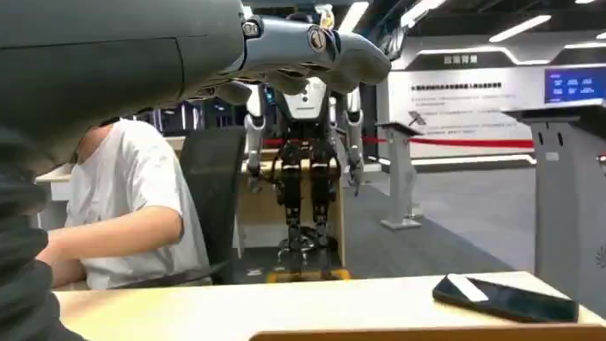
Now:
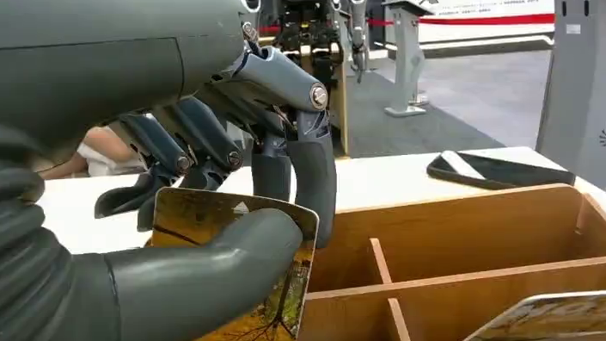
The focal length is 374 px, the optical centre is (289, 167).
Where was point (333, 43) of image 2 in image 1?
[332, 159]
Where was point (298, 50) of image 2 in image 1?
[299, 164]
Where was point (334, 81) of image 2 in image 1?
[332, 194]
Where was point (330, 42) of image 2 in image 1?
[329, 158]
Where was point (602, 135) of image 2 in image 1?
[598, 257]
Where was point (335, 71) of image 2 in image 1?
[333, 185]
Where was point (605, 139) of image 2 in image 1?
[602, 260]
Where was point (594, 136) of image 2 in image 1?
[590, 257]
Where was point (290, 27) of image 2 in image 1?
[291, 144]
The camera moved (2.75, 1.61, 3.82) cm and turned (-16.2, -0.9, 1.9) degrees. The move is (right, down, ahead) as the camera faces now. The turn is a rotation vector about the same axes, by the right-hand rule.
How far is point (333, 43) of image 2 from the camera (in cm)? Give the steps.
In image 1: (332, 159)
Lens distortion: small
Without the rotation = (332, 159) rotated by (16.2, 0.9, -1.9) degrees = (338, 48)
Parallax in x = 338 - 333 = 5 px, too small to triangulate
Estimated depth ≈ 219.4 cm
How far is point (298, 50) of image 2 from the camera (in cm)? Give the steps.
In image 1: (299, 164)
Lens distortion: small
Without the rotation = (299, 164) rotated by (16.2, 0.9, -1.9) degrees = (304, 55)
Parallax in x = 304 - 298 = 6 px, too small to triangulate
Estimated depth ≈ 220.6 cm
